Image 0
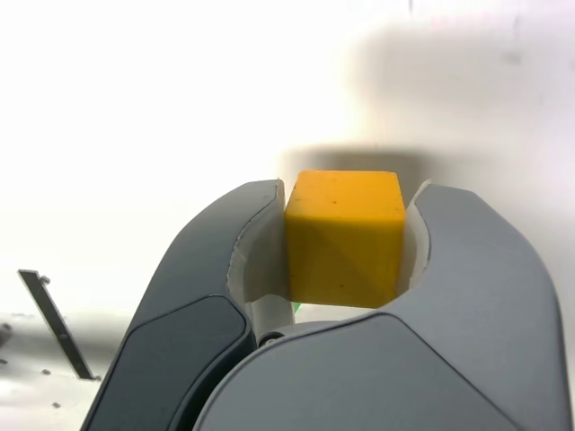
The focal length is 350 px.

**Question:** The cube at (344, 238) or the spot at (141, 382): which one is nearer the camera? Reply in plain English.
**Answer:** The spot at (141, 382), by the look of it.

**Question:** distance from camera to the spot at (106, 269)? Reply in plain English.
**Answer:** About 0.283 meters.

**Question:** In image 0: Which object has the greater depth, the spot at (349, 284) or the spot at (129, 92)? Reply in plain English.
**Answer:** The spot at (129, 92) is further away.

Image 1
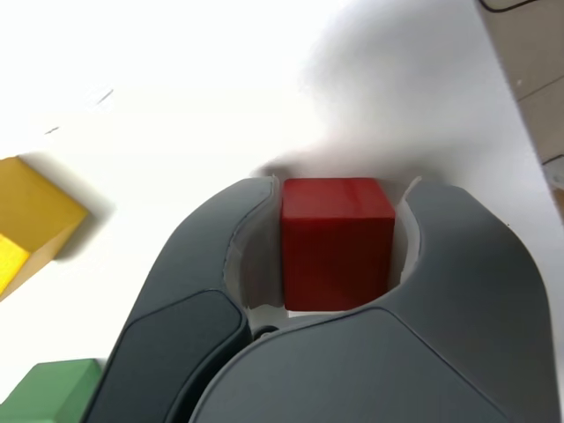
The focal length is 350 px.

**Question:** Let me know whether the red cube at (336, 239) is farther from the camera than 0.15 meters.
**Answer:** No

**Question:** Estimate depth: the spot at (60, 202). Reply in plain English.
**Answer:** Its depth is about 0.156 meters.

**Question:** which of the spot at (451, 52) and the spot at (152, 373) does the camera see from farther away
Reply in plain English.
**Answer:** I'd go with the spot at (451, 52).

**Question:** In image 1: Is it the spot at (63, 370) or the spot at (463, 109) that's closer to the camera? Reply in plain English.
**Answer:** The spot at (463, 109) is nearer the lens.

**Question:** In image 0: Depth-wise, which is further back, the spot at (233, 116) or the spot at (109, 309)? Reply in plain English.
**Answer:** Probably the spot at (109, 309).

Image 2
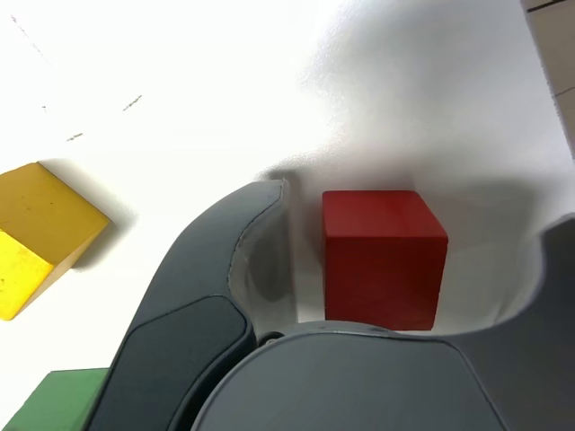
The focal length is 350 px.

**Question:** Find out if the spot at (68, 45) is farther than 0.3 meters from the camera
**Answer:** No

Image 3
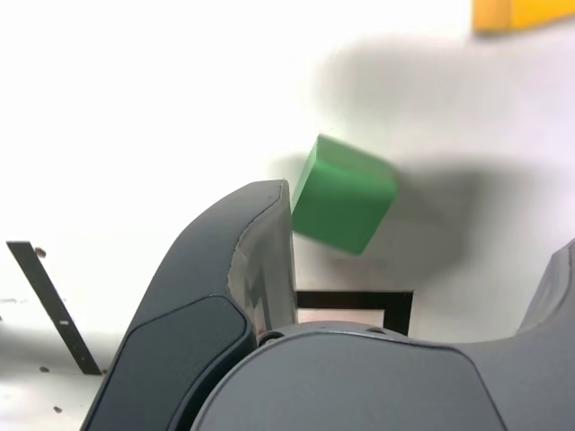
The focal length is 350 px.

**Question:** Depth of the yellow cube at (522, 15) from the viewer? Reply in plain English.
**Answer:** The yellow cube at (522, 15) sits about 0.121 meters away.

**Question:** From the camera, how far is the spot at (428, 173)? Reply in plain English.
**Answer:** About 0.191 meters.

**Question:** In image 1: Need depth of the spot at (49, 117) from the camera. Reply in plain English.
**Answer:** Depth: 0.147 meters.

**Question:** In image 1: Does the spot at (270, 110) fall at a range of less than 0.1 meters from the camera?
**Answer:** No

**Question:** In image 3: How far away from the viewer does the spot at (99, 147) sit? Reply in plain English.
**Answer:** The spot at (99, 147) sits about 0.207 meters away.

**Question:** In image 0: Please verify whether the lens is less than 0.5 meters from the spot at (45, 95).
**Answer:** Yes

